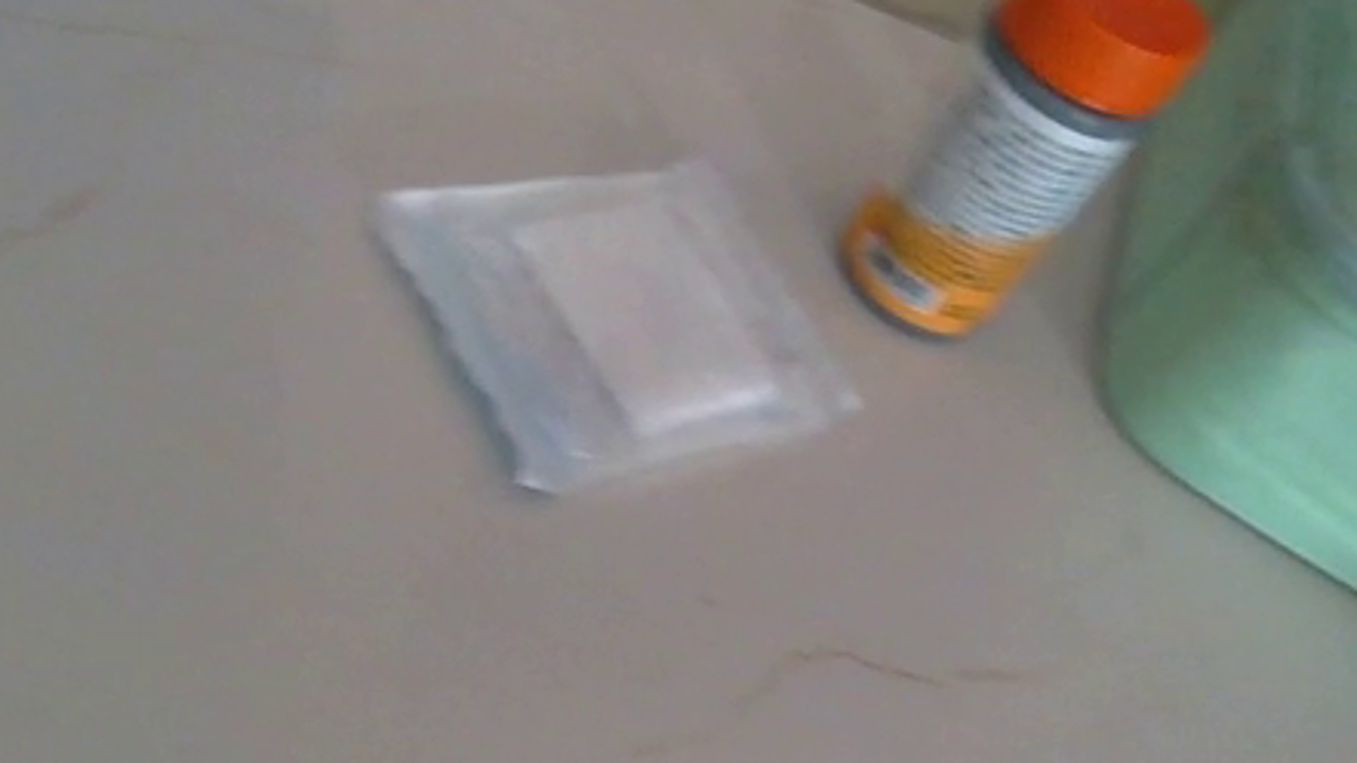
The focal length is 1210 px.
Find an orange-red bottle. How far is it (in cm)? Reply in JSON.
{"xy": [1090, 35], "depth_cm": 29.0}
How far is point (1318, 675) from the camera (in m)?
0.353
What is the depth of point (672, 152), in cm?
37.9
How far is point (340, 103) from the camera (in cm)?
34.2
